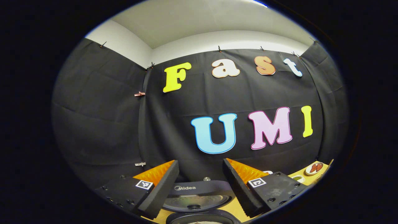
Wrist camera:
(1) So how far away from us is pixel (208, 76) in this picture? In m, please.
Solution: Maybe 0.754 m.
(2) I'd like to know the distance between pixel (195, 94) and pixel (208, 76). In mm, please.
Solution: About 204 mm, straight-line.
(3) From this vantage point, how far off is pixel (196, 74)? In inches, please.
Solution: Estimated at 31.3 in.
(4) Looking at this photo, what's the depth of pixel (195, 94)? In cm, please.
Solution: It's roughly 75.3 cm from the lens.
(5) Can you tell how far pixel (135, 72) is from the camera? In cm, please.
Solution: It's roughly 81.9 cm from the lens.
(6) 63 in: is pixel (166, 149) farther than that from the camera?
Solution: Nope.
